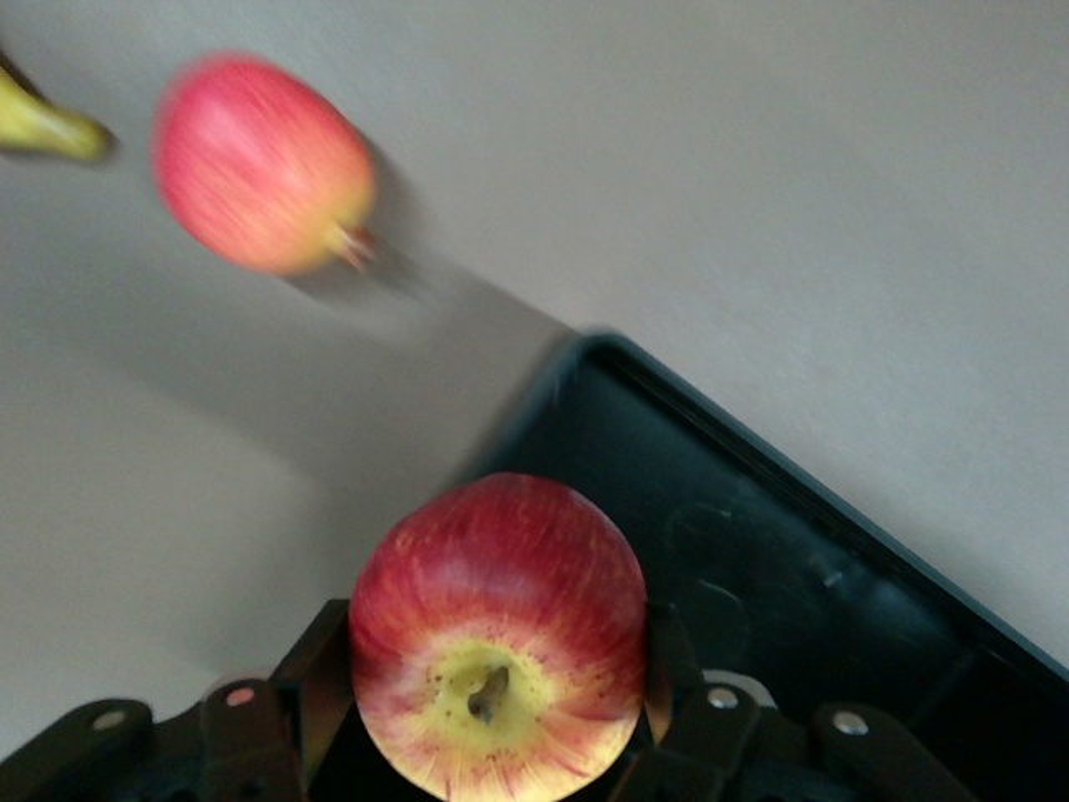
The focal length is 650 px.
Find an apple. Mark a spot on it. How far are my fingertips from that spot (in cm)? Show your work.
Where the fingertips would meet: at (499, 653), depth ≈ 16.4 cm
Apple: at (498, 635), depth ≈ 12.8 cm
Ahead = object depth − fingertip depth = 12.8 − 16.4 = -3.6 cm
Right of the fingertips ≈ 0.2 cm
Down from the fingertips ≈ -1.7 cm
Total distance = √(ahead² + right² + down²) = √((-3.6)² + 0.2² + (-1.7)²) = 4.0 cm
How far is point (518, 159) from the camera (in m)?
0.291
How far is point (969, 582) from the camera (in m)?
0.350
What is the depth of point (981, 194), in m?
0.304
